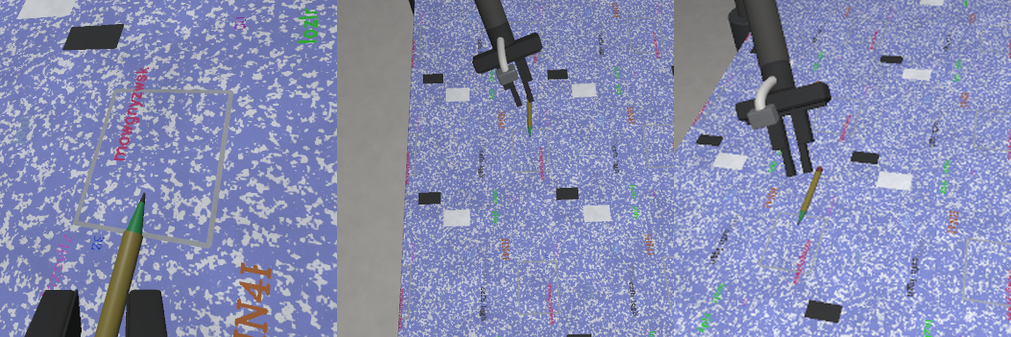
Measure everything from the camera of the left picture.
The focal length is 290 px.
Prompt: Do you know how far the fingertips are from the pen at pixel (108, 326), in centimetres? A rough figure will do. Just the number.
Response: 4

